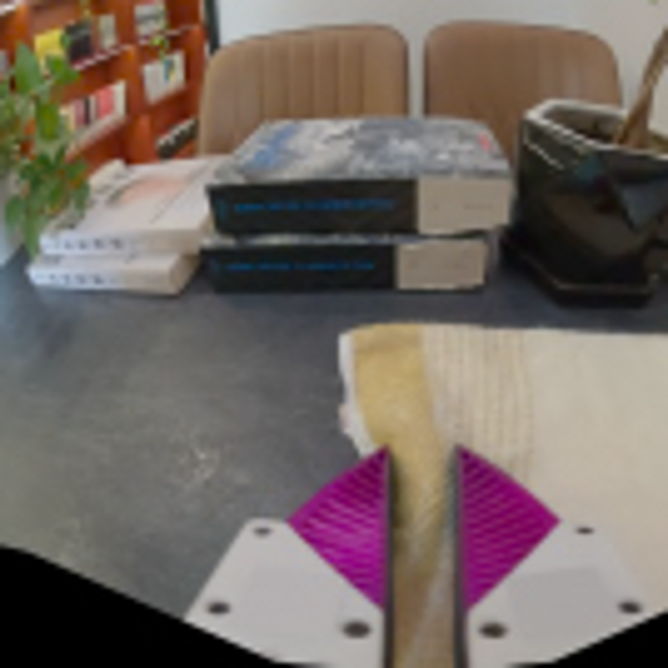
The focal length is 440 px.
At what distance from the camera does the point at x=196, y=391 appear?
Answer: It's roughly 265 millimetres from the lens.
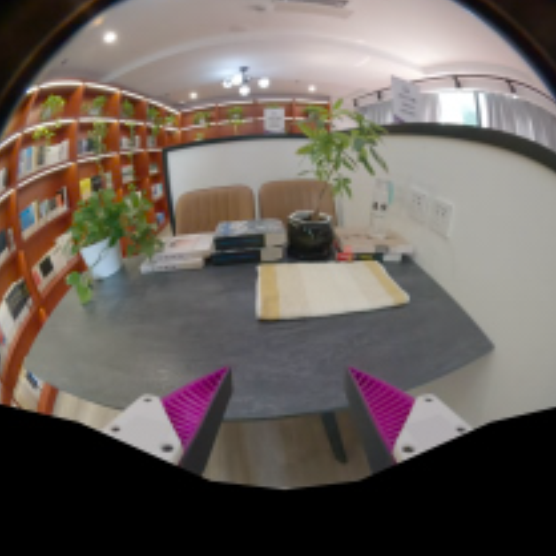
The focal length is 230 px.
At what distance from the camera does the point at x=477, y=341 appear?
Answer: It's roughly 343 millimetres from the lens.
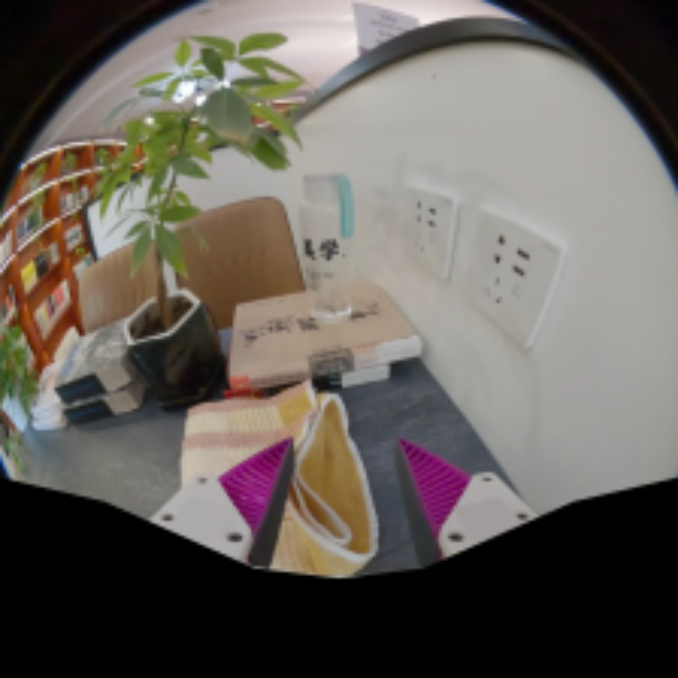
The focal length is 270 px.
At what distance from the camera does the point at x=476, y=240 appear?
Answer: It's roughly 198 millimetres from the lens.
